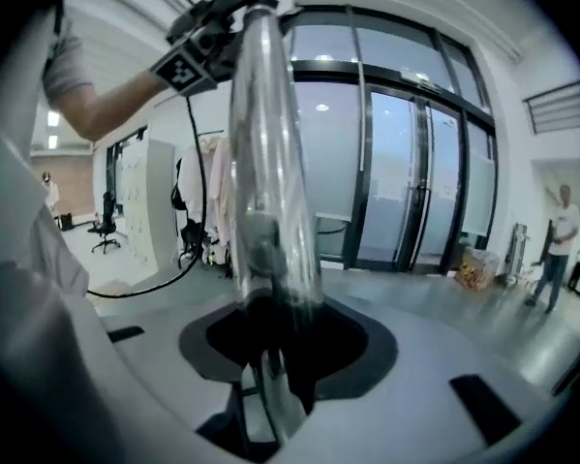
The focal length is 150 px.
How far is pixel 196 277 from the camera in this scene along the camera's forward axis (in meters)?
1.449

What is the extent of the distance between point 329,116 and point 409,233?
186.0 cm

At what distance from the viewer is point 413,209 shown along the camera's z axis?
160.6 cm

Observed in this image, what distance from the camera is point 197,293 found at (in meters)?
1.227

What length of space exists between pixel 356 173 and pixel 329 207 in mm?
545

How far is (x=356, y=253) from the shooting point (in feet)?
6.214

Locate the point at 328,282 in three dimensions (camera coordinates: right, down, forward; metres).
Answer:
(0.446, 0.586, 1.657)

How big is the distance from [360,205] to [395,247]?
0.795 metres

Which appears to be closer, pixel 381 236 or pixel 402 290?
pixel 402 290

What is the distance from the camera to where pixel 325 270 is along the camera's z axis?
1895 millimetres

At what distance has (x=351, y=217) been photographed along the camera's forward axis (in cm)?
180.9

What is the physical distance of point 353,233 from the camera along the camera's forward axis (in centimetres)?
183.8

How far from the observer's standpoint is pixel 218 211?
126.5 cm

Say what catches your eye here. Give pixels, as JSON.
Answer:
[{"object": "tube", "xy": [265, 172]}]

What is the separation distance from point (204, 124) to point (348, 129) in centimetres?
195.4

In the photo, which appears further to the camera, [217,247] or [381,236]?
[381,236]

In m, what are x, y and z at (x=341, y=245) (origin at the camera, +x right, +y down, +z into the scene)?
(0.688, 0.186, 1.938)
